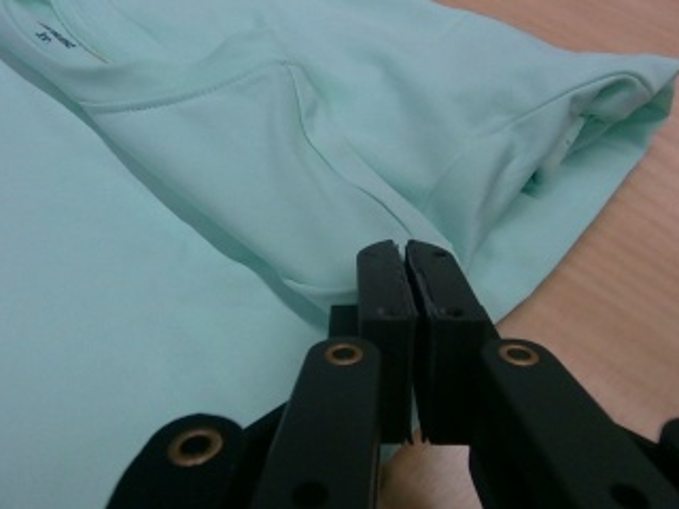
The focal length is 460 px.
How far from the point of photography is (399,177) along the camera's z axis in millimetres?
161

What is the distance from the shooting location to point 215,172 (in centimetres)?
16.3

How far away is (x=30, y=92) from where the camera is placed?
0.204 meters

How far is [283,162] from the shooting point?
0.531ft

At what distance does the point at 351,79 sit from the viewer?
0.599 feet

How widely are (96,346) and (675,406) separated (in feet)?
0.573

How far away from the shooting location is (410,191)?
157mm

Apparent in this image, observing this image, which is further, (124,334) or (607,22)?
(607,22)

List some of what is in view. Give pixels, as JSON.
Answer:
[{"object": "shirt", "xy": [262, 136]}]

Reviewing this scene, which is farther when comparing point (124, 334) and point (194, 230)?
point (194, 230)

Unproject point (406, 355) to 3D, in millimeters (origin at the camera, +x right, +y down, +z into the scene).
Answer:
(11, 16, 75)

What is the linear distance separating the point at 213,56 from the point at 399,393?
0.166 m

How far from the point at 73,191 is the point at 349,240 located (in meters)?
0.113

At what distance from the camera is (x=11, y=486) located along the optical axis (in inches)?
4.56

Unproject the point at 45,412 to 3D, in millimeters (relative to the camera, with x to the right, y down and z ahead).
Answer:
(-79, 43, 128)

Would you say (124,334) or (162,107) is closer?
(124,334)

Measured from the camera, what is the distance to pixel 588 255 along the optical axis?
15.8cm

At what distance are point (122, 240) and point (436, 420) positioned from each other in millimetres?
135
